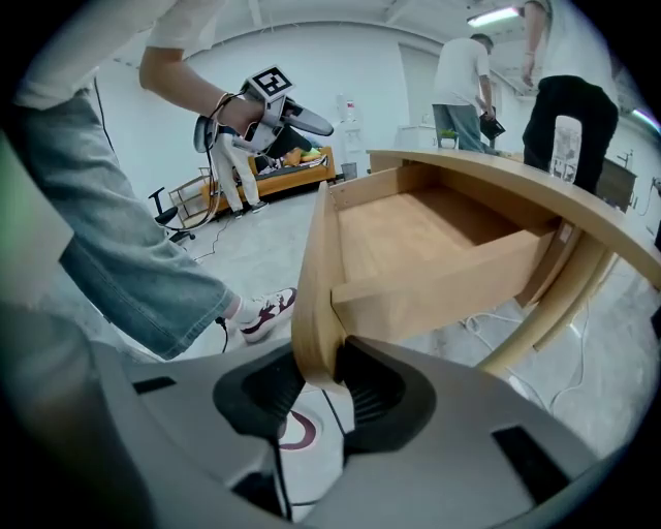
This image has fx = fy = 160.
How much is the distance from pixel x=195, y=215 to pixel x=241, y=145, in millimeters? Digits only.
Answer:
2675
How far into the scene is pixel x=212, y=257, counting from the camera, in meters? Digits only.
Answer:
1.043
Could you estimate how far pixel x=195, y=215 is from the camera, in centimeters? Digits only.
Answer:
197.9
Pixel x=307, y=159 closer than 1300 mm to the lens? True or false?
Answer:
False
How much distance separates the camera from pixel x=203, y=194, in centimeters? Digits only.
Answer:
155.3
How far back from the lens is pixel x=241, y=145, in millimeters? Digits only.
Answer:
214
